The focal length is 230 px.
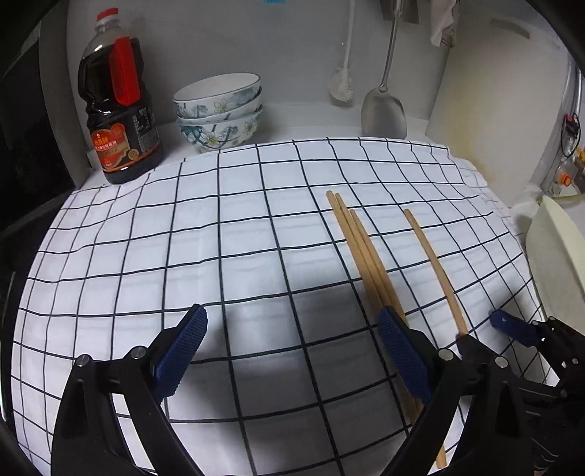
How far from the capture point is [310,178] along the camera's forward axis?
0.242 m

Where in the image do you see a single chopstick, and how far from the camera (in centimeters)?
(433, 260), 18.1 centimeters

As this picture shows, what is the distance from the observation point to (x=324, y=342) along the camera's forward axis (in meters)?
0.134

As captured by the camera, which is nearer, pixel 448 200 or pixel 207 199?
pixel 207 199

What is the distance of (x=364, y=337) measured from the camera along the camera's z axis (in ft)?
0.446

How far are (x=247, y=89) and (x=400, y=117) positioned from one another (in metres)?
0.249

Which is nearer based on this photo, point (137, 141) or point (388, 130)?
point (137, 141)

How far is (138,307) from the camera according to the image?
136 millimetres

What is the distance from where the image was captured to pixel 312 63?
0.283 metres

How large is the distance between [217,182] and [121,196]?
131 millimetres

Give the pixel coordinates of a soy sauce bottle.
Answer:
(119, 102)

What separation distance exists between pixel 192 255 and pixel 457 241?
0.874 ft

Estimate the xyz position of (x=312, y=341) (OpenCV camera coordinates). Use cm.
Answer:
(1.3, 6.2, 13.4)

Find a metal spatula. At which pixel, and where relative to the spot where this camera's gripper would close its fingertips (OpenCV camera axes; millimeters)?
(384,110), offset (145, -247, 155)

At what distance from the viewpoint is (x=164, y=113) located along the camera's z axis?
0.920 feet

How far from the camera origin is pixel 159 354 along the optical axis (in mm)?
67

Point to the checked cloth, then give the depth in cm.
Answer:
(219, 238), 18.3 cm

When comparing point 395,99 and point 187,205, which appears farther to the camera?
point 395,99

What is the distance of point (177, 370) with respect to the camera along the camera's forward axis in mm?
73

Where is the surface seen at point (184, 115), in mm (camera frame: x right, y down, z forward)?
(-130, -155, 214)

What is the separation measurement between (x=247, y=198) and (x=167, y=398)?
0.615ft

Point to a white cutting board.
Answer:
(493, 84)
